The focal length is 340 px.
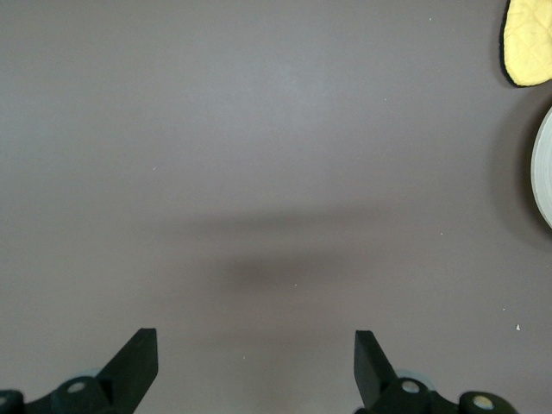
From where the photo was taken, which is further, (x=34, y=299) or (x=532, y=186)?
(x=34, y=299)

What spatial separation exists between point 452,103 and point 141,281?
1.869 feet

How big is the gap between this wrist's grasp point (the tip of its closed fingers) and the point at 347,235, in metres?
0.398

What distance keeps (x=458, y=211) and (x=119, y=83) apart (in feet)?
1.849

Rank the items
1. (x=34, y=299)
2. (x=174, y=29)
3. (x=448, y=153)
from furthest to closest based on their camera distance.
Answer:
(x=34, y=299), (x=448, y=153), (x=174, y=29)

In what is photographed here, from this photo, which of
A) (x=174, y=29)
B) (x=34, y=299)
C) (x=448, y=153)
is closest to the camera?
(x=174, y=29)

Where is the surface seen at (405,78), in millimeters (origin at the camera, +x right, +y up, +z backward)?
(190, 197, -497)

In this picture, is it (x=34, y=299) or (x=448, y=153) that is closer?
(x=448, y=153)

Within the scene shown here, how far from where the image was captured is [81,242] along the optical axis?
1.789 feet

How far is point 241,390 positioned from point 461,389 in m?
0.398

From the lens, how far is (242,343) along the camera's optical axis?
0.581 metres

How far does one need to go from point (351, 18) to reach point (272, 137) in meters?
0.205

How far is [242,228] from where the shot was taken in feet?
1.764

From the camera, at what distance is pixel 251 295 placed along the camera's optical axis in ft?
1.843

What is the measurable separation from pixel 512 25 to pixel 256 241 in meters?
0.489

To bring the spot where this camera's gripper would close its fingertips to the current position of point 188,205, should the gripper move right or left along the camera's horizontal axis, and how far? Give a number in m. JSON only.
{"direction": "left", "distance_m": 0.133}

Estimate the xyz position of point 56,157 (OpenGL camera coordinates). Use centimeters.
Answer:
(-34.8, 8.4, -51.8)

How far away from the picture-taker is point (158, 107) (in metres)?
0.503

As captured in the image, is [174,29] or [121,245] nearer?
[174,29]

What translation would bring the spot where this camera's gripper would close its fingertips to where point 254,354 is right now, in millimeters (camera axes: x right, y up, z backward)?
(-32, -191, -421)

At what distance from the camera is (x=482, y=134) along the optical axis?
513mm

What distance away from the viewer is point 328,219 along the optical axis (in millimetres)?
537

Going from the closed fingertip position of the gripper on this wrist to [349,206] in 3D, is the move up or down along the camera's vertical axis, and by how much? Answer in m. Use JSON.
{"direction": "up", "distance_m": 0.069}

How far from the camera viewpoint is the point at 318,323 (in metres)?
0.573

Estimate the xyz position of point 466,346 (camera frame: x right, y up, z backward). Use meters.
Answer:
(0.330, -0.239, -0.583)

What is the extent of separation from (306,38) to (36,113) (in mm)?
423

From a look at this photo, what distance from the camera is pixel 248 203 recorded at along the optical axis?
1.737 feet
